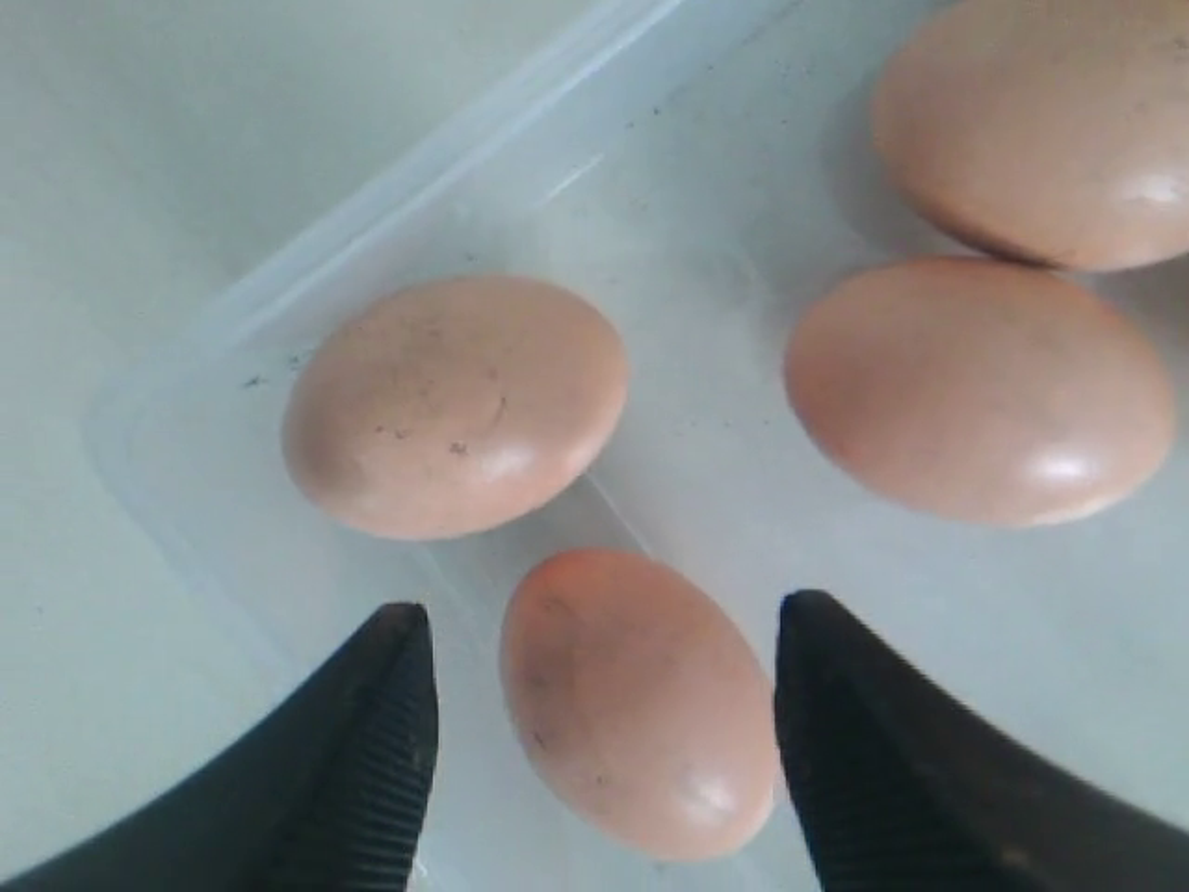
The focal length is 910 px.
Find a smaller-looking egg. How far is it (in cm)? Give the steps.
Position in the image: (465, 398)
Endpoints: (286, 462), (623, 350)
Apparent span = sqrt((623 - 286)^2 + (462 - 350)^2) = 355 px
Real span: about 5.6 cm
Depth = focal length * real span / apparent span = 910 * 5.6 / 355 = 14.4 cm
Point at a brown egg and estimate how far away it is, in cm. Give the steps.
Position in the image: (979, 391)
Endpoints: (955, 517), (1006, 265)
Apparent span = sqrt((1006 - 955)^2 + (517 - 265)^2) = 257 px
Real span: about 3.9 cm
Depth = focal length * real span / apparent span = 910 * 3.9 / 257 = 13.8 cm
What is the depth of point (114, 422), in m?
0.19
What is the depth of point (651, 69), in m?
0.17
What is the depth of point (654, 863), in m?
0.20
